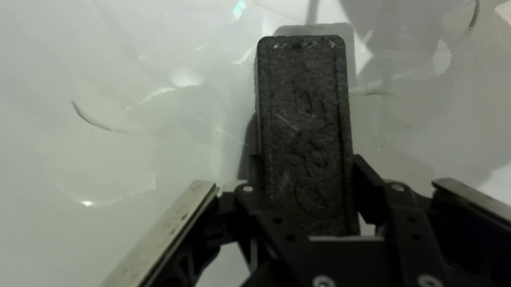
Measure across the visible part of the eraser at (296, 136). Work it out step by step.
True size ≈ 5.2 cm
Edges: (257, 139), (351, 132)
Apparent size = √((351 - 257)² + (139 - 132)²) = 94 px
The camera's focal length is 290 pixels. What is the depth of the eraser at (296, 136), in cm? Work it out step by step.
Distance from the camera = focal length × true size / apparent size = 290 × 5.2 / 94 = 16.0 cm
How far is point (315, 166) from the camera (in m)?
0.162
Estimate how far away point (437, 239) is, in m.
0.117
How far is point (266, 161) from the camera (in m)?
0.160
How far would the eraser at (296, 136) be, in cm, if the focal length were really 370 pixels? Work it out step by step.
Distance from the camera = focal length × true size / apparent size = 370 × 5.2 / 94 = 20.5 cm
